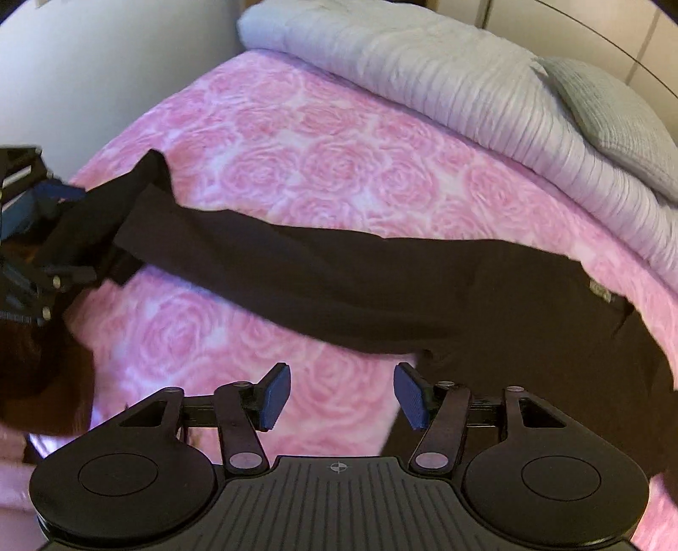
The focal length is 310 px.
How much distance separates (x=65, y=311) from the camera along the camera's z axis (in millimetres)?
334

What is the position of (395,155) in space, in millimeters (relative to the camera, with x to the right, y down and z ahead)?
(102, -235, 496)

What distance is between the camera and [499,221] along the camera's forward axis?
0.44 metres

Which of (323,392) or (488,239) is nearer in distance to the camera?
(323,392)

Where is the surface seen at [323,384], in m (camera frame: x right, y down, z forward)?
(-0.012, 0.096, 0.326)

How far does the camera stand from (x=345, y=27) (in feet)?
1.63

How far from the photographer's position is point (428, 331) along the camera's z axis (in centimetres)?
35.3

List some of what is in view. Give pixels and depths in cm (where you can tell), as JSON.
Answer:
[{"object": "folded pale grey duvet", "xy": [465, 84], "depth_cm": 44.8}, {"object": "grey pillow", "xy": [613, 111]}, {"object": "white wall", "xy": [85, 84]}]

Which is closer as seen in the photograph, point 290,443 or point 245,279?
point 290,443

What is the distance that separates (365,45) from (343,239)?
0.43 m

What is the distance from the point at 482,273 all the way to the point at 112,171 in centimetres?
66.0

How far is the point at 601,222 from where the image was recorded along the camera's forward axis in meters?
0.44

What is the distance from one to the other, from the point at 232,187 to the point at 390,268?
0.902 ft

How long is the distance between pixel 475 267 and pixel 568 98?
50.1 cm

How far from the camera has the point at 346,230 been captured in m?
0.42

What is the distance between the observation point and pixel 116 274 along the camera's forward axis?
36.0 cm

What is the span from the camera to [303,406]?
1.035 ft

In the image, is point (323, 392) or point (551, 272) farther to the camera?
point (551, 272)
